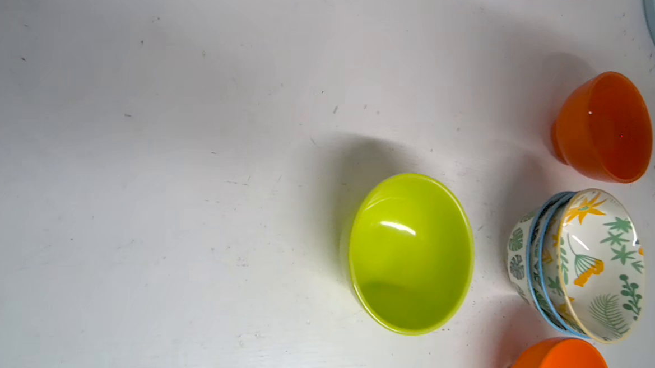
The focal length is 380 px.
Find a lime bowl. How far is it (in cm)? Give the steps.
Pixel: (409, 254)
Edge pixels: (347, 254), (474, 254)
Size in pixels = 474 − 347 = 127 px
Actual size ≈ 10.1 cm
Depth = focal length × actual size ÷ size in pixels = 380 × 10.1 ÷ 127 = 30.2 cm
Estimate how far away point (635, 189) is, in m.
0.484
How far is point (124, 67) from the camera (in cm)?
27.2
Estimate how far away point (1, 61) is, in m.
0.244
